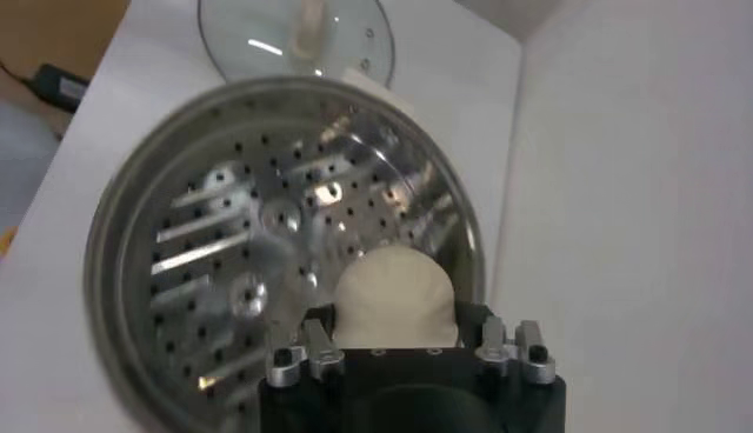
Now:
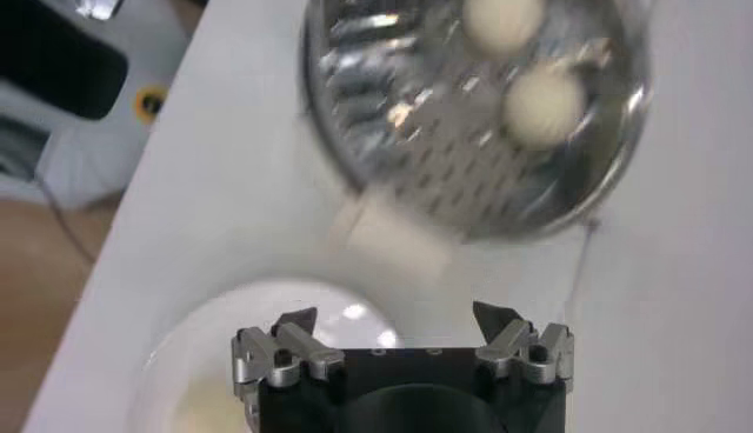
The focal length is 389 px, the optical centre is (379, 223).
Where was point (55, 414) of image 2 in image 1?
out of view
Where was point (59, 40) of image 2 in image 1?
out of view
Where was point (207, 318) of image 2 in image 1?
out of view
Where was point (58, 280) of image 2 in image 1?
out of view
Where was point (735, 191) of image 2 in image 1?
[608, 293]
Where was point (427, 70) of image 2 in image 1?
[264, 266]
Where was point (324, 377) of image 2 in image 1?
on the gripper
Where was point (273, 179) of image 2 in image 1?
hidden
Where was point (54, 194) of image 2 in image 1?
out of view
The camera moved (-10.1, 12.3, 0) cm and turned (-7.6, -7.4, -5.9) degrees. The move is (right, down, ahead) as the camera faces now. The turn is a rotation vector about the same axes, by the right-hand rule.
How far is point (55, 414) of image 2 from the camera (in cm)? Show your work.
In image 1: out of view, so can't triangulate
Depth ≈ 38.7 cm
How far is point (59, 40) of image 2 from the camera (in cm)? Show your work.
In image 1: out of view, so can't triangulate
Depth ≈ 79.1 cm
